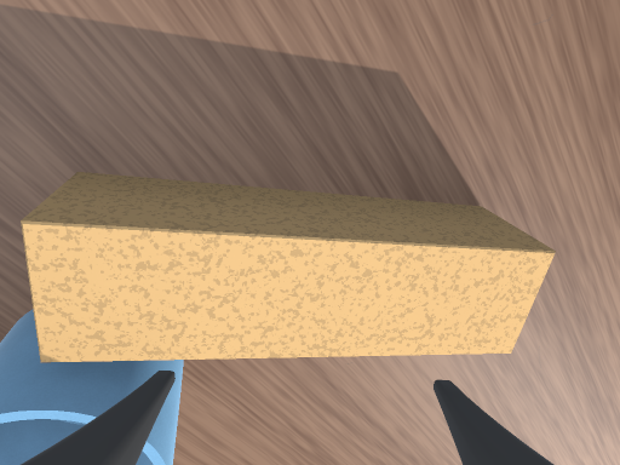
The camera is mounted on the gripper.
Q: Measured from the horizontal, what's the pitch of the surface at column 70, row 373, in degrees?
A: 90 deg
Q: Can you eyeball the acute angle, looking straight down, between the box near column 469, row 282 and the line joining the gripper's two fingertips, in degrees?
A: 7 deg
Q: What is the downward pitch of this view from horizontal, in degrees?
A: 63 deg
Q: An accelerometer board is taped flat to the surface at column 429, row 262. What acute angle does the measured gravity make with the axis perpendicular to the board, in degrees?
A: 0 deg
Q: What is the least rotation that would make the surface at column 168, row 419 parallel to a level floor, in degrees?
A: 90 deg
